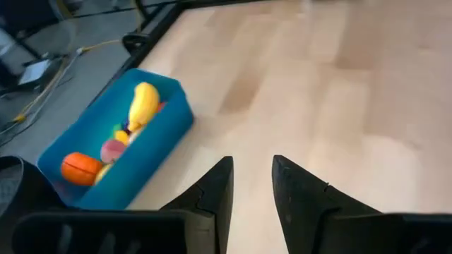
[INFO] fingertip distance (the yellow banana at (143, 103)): 9.5 inches
